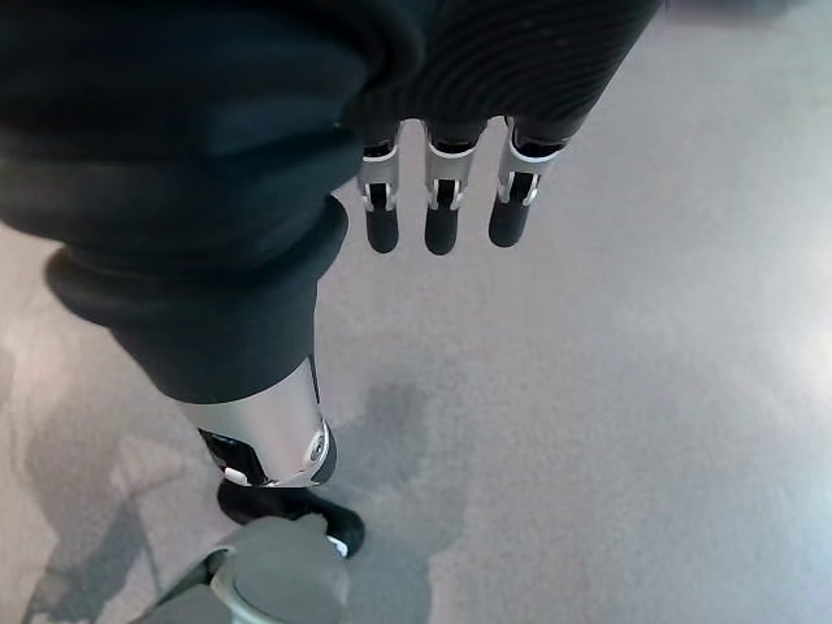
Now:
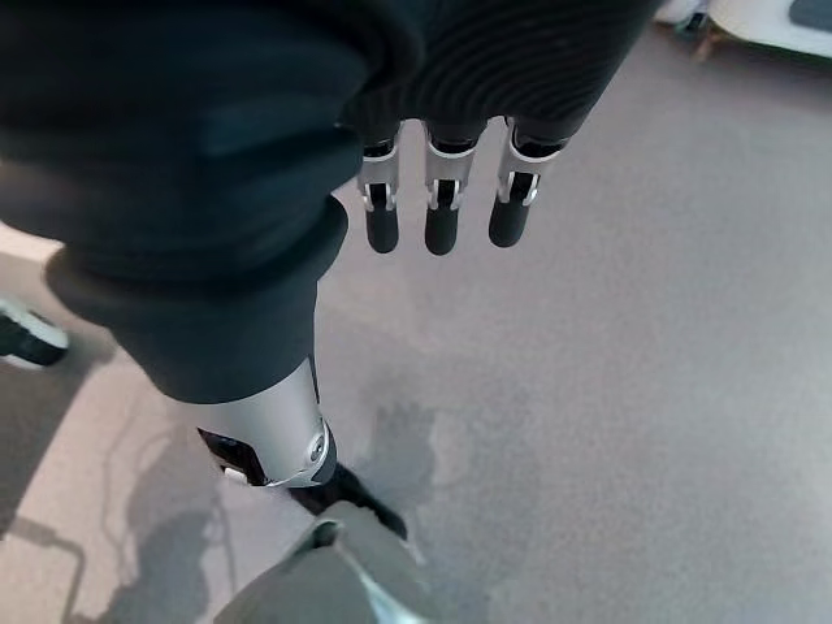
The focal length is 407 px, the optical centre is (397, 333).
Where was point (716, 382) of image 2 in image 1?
[628, 303]
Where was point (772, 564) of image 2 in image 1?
[707, 461]
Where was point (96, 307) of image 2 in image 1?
on the gripper
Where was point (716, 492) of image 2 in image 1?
[645, 406]
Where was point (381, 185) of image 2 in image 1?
on the gripper
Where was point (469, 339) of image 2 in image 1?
[390, 314]
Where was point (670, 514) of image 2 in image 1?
[607, 437]
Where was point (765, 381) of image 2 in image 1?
[670, 292]
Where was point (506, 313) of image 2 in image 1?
[421, 279]
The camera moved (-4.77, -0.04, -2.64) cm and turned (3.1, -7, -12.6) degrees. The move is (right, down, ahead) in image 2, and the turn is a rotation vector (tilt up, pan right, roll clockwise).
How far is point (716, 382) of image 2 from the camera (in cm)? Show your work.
In image 1: (628, 303)
Lens distortion: small
Corrected for the turn = (628, 303) rotated by (-3.1, 7, 12.6) degrees = (698, 384)
Shift in x = 698 - 716 = -18 px
Pixels from centre = 698 - 397 = 301 px
Depth = (focal length · move right - pixels from centre · move ahead) / shift = (407 · (-4.77) - 301 · (-2.64)) / (-18) = (-1941.39 - (-794.64)) / (-18) = -1146.75 / (-18) = 63.7 cm
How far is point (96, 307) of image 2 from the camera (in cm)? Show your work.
In image 1: it moves with the camera, so can't triangulate
Estimated depth ≈ 8.1 cm
